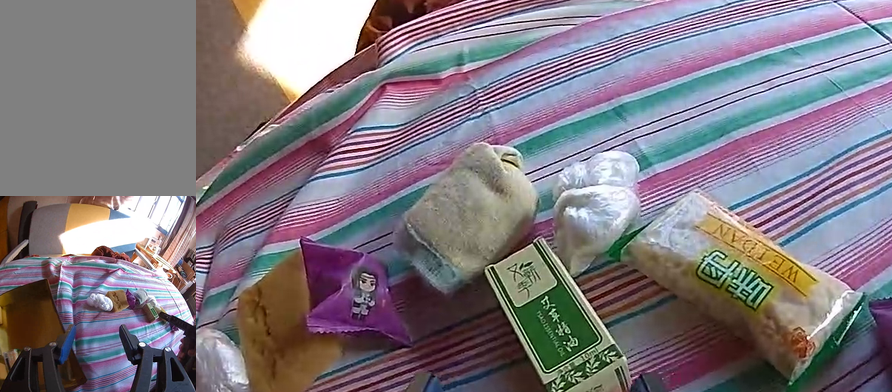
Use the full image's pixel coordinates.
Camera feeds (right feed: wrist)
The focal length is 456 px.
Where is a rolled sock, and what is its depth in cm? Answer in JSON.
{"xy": [468, 215], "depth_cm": 20.9}
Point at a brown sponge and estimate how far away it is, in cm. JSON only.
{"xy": [280, 334], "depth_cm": 21.0}
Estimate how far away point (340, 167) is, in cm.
30.3
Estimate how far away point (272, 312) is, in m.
0.215
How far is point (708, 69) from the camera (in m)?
0.277
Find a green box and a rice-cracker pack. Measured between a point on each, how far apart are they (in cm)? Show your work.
Green box: pixel (557, 329), depth ≈ 17.5 cm
Rice-cracker pack: pixel (746, 289), depth ≈ 16.5 cm
Offset in the image plane ≈ 7.6 cm
Depth offset = 17.5 - 16.5 = 1.0 cm
Distance = √(offset in the image plane² + depth offset²) = √(7.6² + 1.0²) = 7.7 cm
